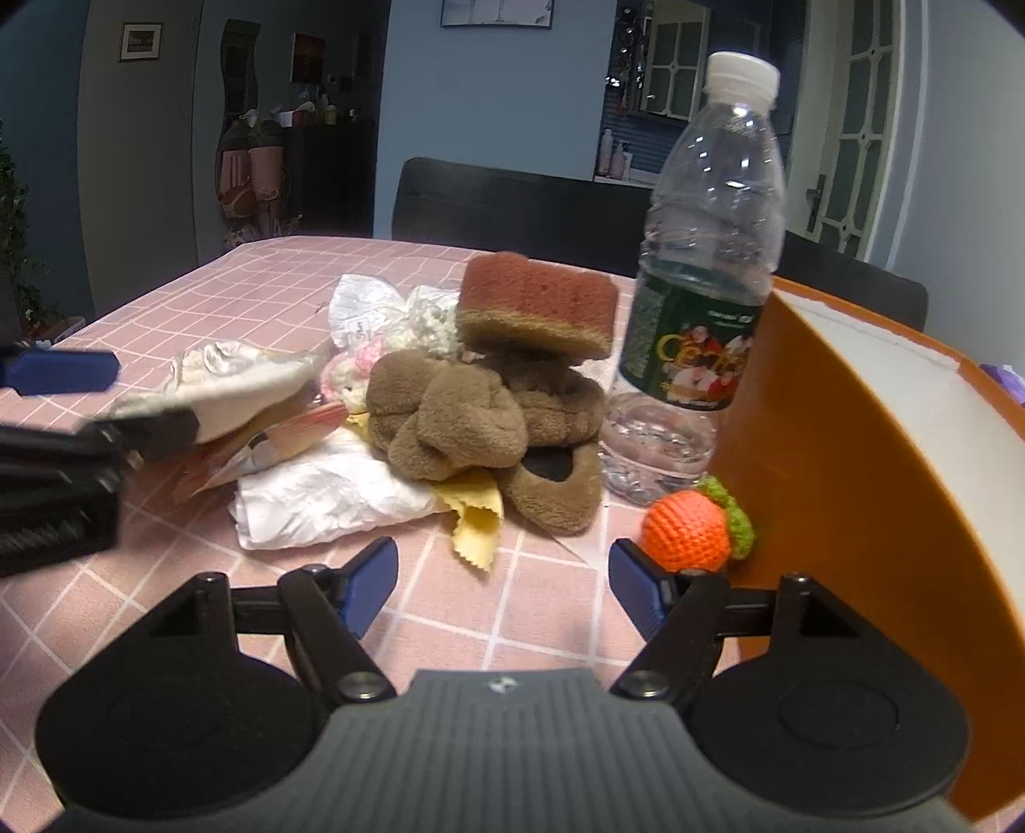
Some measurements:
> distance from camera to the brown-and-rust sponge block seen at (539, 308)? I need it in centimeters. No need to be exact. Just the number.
19
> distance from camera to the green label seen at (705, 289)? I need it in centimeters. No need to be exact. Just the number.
18
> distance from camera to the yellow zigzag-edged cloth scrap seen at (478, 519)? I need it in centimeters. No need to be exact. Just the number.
20
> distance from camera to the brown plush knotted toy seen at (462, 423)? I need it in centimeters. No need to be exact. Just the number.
18
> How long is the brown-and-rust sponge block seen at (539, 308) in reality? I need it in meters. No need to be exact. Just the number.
0.07
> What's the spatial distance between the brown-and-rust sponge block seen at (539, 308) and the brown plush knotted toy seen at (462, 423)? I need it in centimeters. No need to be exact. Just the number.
6
